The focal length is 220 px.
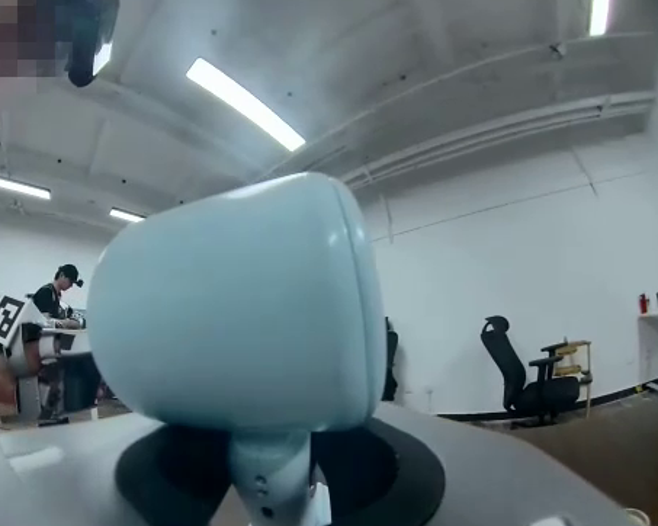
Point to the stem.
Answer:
(276, 496)

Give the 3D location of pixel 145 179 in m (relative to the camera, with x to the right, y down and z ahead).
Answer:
(-2.765, -1.395, 2.594)

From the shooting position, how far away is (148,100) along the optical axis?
1625mm

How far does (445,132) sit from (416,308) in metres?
2.178

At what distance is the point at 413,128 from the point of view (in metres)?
2.691

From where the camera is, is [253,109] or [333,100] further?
[333,100]

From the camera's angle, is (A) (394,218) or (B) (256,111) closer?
(B) (256,111)

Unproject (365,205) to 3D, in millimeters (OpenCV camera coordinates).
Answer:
(503, -779, 3010)

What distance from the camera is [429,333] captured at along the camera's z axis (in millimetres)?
2267

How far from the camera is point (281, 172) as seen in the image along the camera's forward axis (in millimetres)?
3168

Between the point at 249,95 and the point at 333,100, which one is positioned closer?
the point at 249,95

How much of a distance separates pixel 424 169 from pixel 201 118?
111.46 inches

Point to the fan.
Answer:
(233,301)

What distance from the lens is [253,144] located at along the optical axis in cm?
275.7

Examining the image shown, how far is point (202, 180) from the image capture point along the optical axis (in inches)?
119.12

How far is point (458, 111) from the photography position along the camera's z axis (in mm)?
2406

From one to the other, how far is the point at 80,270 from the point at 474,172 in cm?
621.0

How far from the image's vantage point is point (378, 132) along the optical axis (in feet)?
9.239

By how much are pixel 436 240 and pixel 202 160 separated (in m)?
3.152
